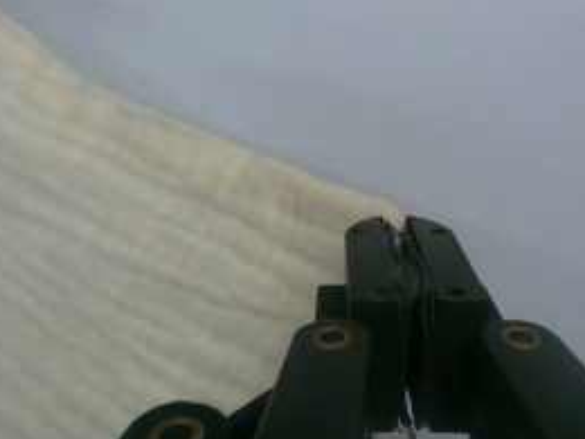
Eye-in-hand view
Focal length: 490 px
1. does the camera sit more than 9cm from the point @ (46,239)
Reply YES or NO.
YES
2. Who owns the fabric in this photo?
Can't tell from the photo.
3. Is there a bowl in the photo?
No, there is no bowl in view.
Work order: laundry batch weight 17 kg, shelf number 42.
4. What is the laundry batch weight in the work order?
The laundry batch weight is 17 kg.
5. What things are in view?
A cream crinkled cloth, a black gripper and a pale bluish surface.
